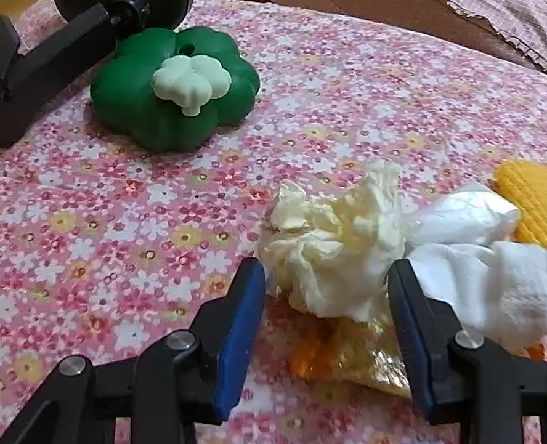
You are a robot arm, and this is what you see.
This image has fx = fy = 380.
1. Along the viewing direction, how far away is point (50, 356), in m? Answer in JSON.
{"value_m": 0.127}
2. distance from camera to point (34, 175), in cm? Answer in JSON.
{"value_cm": 16.7}
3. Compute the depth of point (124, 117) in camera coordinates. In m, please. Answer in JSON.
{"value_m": 0.176}
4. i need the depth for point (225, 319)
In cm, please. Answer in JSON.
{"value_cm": 9.2}
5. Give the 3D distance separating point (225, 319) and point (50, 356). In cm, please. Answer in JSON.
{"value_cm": 9.1}
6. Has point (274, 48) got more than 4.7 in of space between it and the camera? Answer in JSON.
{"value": true}
